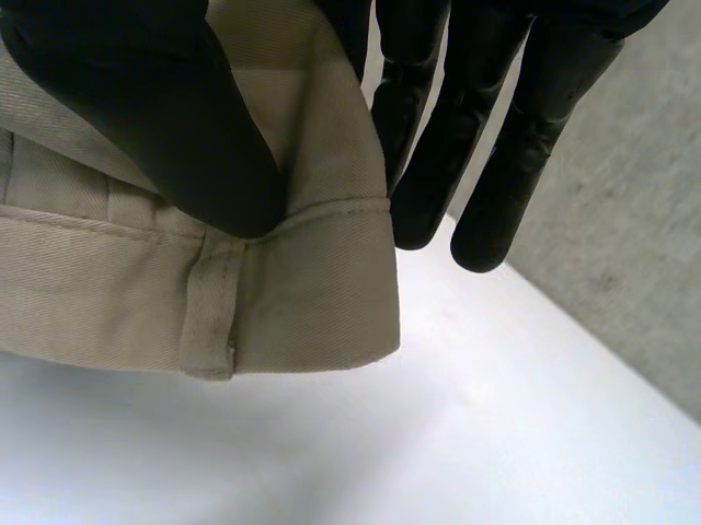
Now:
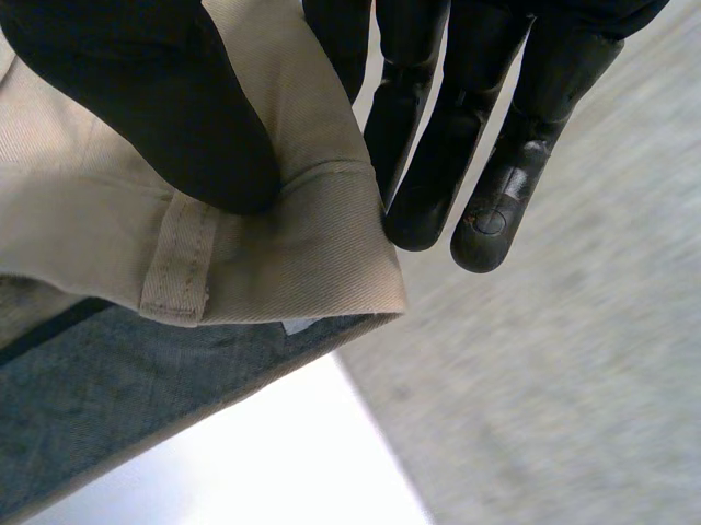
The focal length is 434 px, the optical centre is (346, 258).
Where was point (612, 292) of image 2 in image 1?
out of view
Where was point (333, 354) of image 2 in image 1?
[507, 264]
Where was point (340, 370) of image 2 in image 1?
[520, 278]
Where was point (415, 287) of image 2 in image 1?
[586, 155]
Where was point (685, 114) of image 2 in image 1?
out of view
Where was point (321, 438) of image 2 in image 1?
[531, 347]
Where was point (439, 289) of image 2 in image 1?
[620, 146]
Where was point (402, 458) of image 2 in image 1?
[629, 356]
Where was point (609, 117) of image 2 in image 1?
out of view
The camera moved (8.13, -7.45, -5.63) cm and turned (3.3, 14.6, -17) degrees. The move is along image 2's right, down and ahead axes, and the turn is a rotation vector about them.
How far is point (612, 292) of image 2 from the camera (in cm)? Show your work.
Same point in image 1: out of view, so can't triangulate
Depth by eye ≈ 60.2 cm
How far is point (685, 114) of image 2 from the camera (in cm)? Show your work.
Same point in image 1: out of view, so can't triangulate
Depth by eye ≈ 57.7 cm
